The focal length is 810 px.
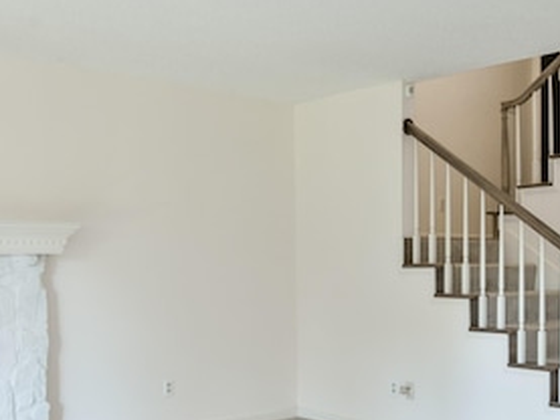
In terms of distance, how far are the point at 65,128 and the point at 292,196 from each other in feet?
6.02

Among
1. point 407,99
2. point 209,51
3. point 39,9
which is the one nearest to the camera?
point 39,9

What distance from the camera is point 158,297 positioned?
17.1 feet

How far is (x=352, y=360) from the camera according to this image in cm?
557

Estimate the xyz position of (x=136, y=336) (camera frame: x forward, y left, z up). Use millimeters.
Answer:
(5077, 910, -804)

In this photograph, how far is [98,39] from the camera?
431 cm

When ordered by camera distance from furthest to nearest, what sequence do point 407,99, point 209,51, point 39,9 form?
point 407,99 > point 209,51 > point 39,9

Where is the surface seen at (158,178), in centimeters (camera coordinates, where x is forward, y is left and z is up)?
(526, 78, 20)

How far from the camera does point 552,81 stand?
619 centimetres

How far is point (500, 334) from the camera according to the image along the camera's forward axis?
4.63 m

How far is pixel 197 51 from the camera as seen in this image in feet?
14.9

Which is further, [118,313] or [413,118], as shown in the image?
[413,118]

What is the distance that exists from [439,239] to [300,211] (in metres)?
1.04

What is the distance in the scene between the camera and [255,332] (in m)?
5.71

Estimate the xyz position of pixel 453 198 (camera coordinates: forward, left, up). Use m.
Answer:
(6.37, -1.37, 0.08)

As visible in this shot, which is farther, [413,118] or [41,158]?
[413,118]

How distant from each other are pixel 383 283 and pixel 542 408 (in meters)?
1.42

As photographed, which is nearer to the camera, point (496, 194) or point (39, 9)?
point (39, 9)

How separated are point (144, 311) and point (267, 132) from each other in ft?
5.35

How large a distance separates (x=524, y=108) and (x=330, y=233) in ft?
6.79

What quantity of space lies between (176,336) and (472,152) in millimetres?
2916

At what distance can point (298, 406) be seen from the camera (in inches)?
233

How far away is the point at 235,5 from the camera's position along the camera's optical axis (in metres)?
3.74
